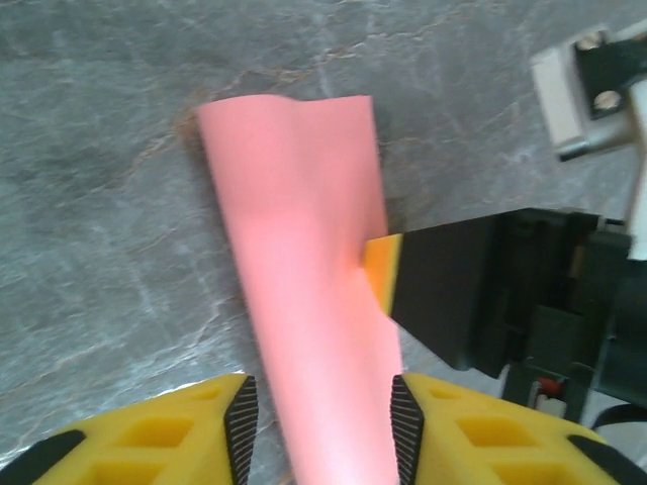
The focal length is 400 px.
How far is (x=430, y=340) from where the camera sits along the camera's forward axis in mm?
153

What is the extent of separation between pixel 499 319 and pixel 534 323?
0.028 meters

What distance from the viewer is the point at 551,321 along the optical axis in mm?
111

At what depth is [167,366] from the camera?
15.6cm

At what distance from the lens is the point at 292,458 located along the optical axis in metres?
0.188

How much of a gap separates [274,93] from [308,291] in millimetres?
86

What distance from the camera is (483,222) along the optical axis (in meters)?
0.136

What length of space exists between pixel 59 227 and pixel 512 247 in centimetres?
15.4

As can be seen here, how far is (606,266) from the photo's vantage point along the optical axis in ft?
0.334

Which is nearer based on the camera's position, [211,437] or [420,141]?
[211,437]

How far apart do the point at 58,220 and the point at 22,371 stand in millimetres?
52

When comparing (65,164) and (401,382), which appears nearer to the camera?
(401,382)

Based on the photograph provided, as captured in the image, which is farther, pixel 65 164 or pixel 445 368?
pixel 445 368

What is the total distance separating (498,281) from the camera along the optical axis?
14.2 centimetres

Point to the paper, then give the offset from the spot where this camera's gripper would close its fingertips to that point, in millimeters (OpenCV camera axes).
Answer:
(303, 253), offset (-8, -30, 81)

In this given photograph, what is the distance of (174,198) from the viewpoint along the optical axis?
149mm

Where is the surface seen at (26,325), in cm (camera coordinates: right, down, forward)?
(-9.6, 2.7, 13.0)

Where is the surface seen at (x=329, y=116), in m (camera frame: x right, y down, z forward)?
(0.005, -0.056, 0.176)
